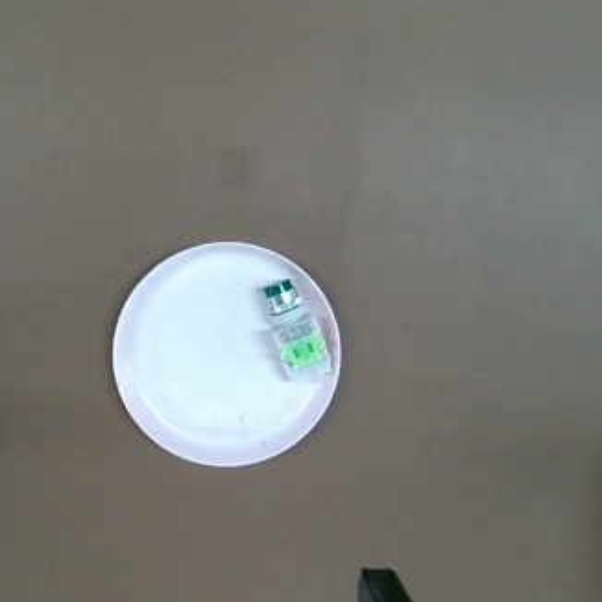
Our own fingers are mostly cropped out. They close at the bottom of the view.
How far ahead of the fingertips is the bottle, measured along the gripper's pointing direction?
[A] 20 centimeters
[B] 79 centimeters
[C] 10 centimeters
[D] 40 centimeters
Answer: [D] 40 centimeters
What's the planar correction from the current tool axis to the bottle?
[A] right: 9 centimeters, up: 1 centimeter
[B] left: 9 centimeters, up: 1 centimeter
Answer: [A] right: 9 centimeters, up: 1 centimeter
